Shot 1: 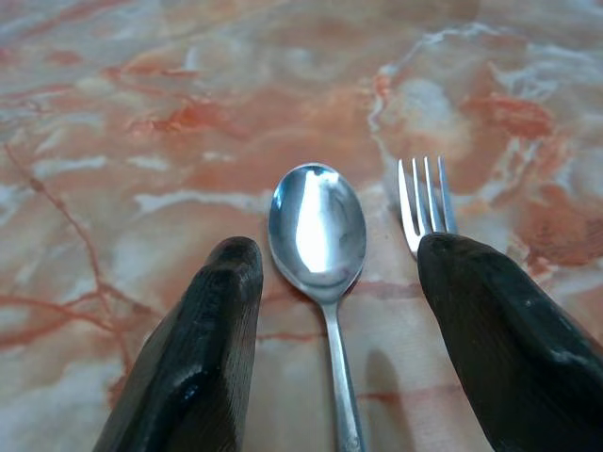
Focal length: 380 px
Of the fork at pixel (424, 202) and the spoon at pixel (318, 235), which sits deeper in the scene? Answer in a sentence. It would be the fork.
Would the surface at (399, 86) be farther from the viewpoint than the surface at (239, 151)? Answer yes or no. Yes
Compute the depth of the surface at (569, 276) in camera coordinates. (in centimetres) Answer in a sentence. I'd estimate 16.0 cm.
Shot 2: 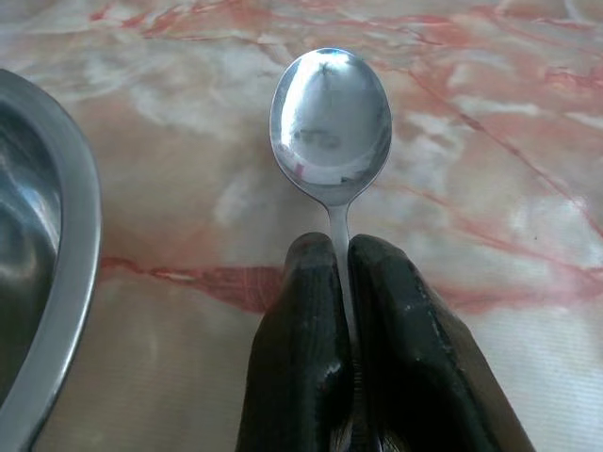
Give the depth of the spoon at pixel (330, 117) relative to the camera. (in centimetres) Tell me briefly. Around 13.0 cm.
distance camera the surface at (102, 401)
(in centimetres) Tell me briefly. 10.2 cm.
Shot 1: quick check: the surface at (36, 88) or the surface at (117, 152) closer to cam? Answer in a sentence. The nearer one is the surface at (117, 152).
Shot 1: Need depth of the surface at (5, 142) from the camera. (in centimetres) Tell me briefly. About 21.7 cm from the camera.
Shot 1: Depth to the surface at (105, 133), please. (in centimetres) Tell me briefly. 22.1 cm.
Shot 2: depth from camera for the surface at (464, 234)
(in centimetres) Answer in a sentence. The camera is 13.2 cm from the surface at (464, 234).
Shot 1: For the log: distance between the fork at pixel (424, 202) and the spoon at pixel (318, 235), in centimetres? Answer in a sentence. The distance is about 6.2 cm.
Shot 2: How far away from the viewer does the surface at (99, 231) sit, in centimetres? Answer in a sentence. The surface at (99, 231) sits about 8.3 cm away.
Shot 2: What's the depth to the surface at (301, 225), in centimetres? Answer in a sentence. Its depth is about 13.3 cm.
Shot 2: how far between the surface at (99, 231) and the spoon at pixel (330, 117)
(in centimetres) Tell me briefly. Roughly 8.1 cm.
